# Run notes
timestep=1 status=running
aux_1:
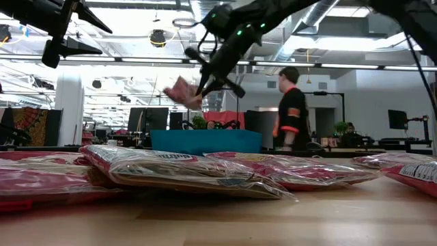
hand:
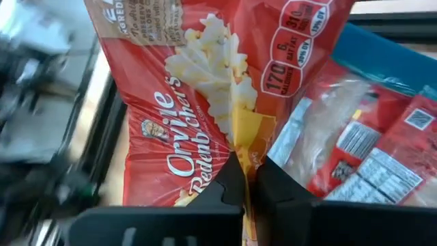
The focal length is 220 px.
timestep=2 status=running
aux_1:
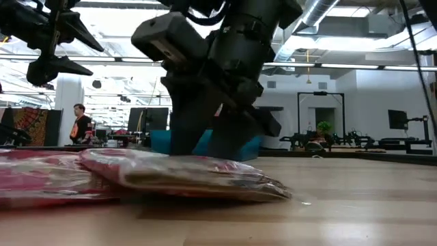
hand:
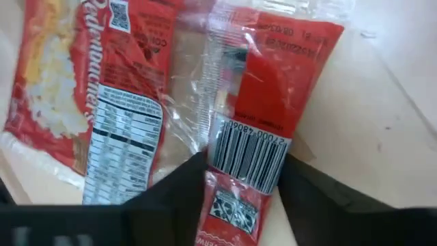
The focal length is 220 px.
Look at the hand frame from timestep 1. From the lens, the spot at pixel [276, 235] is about six centimetres away.
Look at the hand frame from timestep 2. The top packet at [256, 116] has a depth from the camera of eight centimetres.
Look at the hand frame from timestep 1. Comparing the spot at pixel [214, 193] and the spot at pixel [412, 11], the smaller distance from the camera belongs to the spot at pixel [214, 193].
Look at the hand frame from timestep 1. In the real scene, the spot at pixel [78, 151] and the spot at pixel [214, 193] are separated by forty-seven centimetres, point to point.
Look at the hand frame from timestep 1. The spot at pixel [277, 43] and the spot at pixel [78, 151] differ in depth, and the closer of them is the spot at pixel [277, 43].
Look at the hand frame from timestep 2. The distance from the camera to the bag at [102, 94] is eleven centimetres.
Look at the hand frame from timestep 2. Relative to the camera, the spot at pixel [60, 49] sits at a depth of twelve centimetres.
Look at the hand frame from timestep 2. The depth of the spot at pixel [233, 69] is eight centimetres.
